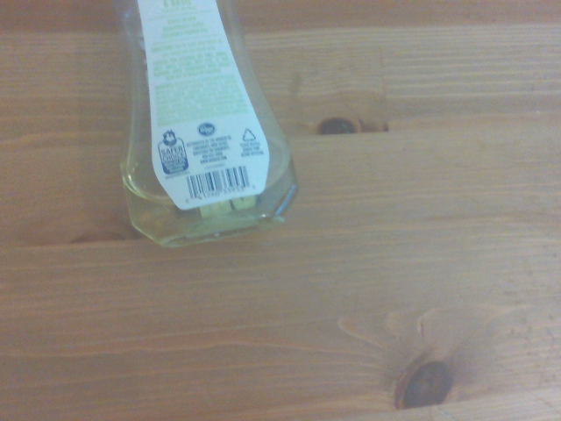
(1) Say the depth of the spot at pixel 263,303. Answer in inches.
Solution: 9.9 inches.
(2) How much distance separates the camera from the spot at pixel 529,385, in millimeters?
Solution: The camera is 265 millimeters from the spot at pixel 529,385.
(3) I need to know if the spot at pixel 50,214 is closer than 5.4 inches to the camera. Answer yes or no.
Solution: No
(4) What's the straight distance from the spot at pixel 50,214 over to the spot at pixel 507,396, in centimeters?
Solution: The distance is about 23.5 centimeters.
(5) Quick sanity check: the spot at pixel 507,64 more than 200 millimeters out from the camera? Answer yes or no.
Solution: Yes
